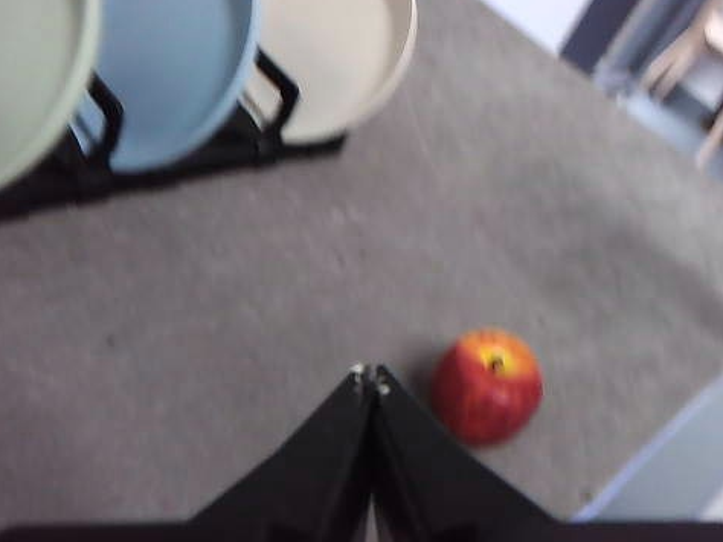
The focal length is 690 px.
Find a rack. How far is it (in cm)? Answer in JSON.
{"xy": [75, 173], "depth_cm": 48.5}
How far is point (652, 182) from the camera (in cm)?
85.4
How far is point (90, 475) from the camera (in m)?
0.36
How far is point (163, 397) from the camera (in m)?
0.41
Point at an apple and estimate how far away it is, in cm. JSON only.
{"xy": [485, 394], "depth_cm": 43.0}
